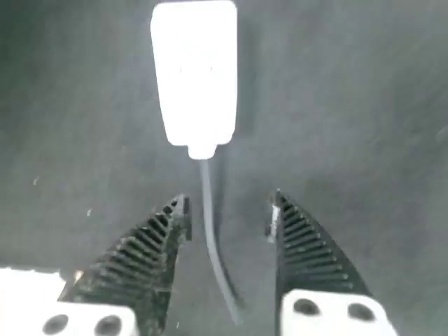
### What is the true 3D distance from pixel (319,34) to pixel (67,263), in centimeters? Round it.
19 centimeters

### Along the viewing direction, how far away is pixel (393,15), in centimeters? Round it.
13 centimeters

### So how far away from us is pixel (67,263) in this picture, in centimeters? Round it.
20 centimeters

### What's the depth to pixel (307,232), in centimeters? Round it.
10 centimeters

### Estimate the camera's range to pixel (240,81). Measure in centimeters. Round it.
14 centimeters

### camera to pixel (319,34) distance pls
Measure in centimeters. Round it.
13 centimeters

